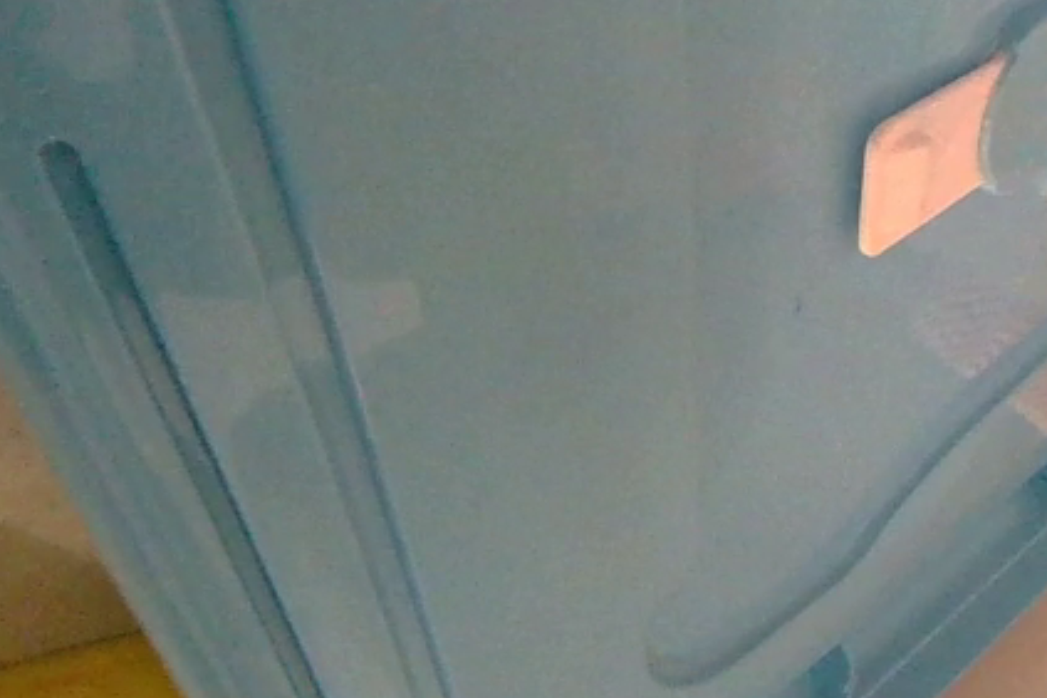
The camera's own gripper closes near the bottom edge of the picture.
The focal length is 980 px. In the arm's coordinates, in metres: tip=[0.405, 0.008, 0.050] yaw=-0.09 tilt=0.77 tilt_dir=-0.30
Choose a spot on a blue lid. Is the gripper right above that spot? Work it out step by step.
Blue lid: at (417, 95)
Spot straight below the gripper: (523, 527)
Offset right in the picture ≈ -0.004 m
Offset up in the picture ≈ 0.052 m
Picture right, in the arm's axes = (cos(yaw), sin(yaw)) = (cos(-0.09), sin(-0.09)) = (0.996, -0.090)
Picture up, in the arm's axes = (-sin(yaw), cos(yaw)) = (0.090, 0.996)
Move = offset right × picture right + offset up × picture up = -0.004 × (0.996, -0.090) + 0.052 × (0.090, 0.996) = (0.001, 0.052) m
New position = tip + move = (0.405, 0.008) + (0.001, 0.052) = (0.406, 0.060) m
Distance to move = √(0.001² + 0.052²) = 0.052 m
Lined up (within 0.02 m)? 0.052 ≥ 0.02, so no
